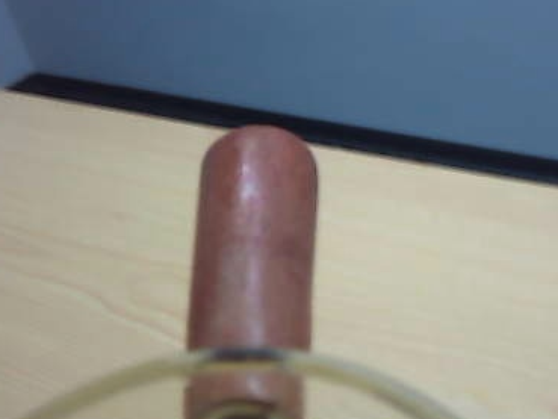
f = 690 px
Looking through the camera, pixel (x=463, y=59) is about 161.5 centimeters away.
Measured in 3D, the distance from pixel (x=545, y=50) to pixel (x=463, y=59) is 19.6 centimeters.
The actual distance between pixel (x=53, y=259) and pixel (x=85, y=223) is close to 4.1 centimeters.
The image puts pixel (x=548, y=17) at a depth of 144.1 centimeters.
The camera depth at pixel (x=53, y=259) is 50.1 centimeters.
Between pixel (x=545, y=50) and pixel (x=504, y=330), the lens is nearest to pixel (x=504, y=330).
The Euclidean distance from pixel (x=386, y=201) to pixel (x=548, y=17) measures 114.3 centimeters.
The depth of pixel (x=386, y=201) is 49.3 centimeters.
